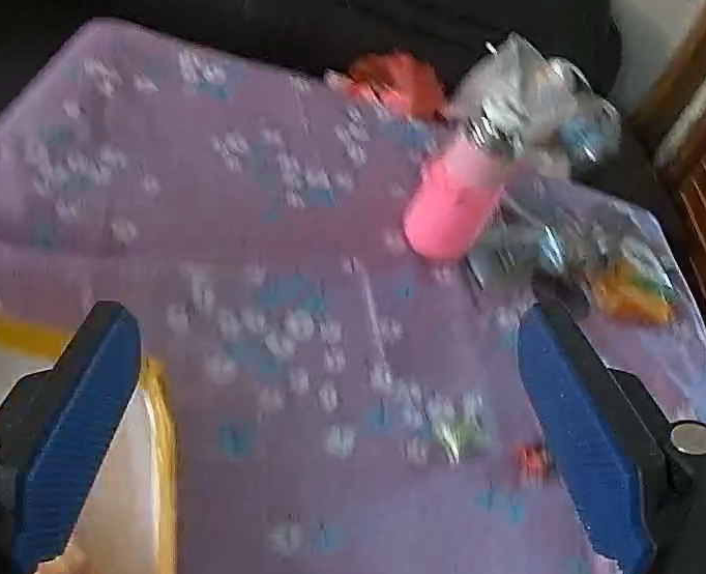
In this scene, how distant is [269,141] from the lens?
711mm

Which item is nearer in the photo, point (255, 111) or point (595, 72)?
point (255, 111)

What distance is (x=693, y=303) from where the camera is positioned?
0.79 m

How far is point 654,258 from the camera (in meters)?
0.76

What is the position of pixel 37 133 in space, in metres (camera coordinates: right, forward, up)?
(-0.308, 0.556, 0.138)

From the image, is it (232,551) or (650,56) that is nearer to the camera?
(232,551)

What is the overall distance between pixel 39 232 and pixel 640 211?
0.84 metres

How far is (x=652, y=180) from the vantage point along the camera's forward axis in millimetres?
1552

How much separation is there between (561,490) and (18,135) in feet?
1.99

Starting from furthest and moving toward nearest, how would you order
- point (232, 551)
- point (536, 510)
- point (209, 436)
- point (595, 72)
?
1. point (595, 72)
2. point (536, 510)
3. point (209, 436)
4. point (232, 551)

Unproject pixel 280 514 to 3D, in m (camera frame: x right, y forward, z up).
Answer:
(-0.050, 0.443, -0.167)

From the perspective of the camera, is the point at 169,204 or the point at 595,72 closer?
the point at 169,204

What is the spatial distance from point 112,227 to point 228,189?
144 millimetres

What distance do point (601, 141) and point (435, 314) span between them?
102.1cm

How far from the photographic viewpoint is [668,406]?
0.65 meters

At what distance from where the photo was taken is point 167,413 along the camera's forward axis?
41.5 cm

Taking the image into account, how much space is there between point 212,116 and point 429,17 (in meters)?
1.01

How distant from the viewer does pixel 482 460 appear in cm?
53.9

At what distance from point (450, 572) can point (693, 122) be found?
155.9 cm

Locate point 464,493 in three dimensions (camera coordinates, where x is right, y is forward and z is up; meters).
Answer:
(0.092, 0.510, -0.175)

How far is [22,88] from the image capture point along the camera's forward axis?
1096mm

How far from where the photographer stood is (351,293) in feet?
1.95

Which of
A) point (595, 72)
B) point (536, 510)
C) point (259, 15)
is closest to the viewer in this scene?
point (536, 510)
